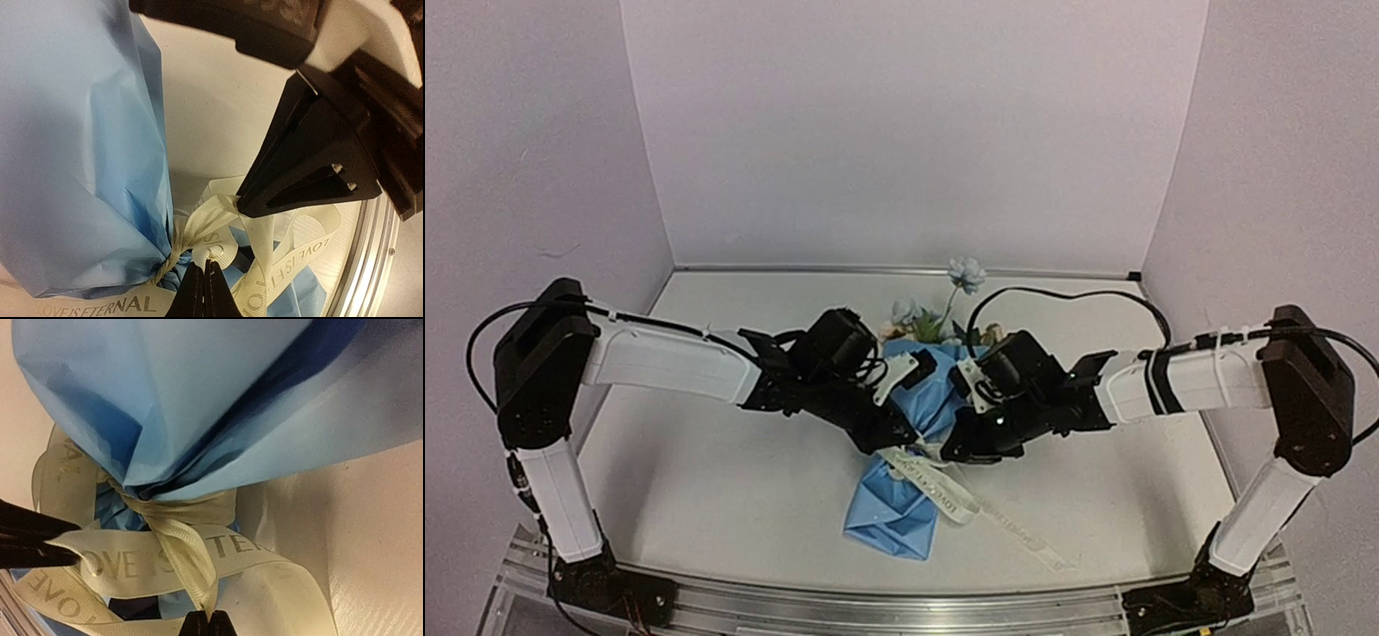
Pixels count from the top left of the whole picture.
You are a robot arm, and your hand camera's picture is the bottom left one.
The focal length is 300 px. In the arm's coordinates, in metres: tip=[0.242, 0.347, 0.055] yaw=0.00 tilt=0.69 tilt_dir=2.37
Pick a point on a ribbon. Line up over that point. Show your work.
Ribbon: at (195, 563)
Spot straight below the gripper: (267, 574)
Error right in the picture ≈ -0.008 m
Error up in the picture ≈ 0.020 m
Picture right, in the arm's axes = (cos(yaw), sin(yaw)) = (cos(0.00), sin(0.00)) = (1.000, 0.000)
Picture up, in the arm's axes = (-sin(yaw), cos(yaw)) = (0.000, 1.000)
Move = error right * picture right + error up * picture up = -0.008 * (1.000, 0.000) + 0.020 * (0.000, 1.000) = (-0.008, 0.020) m
Goal = tip + move = (0.242, 0.347) + (-0.008, 0.020) = (0.234, 0.367) m
Length of the move = sqrt((-0.008)^2 + 0.020^2) = 0.022 m
Lined up before the move (within 0.02 m)? 0.022 >= 0.02, so no
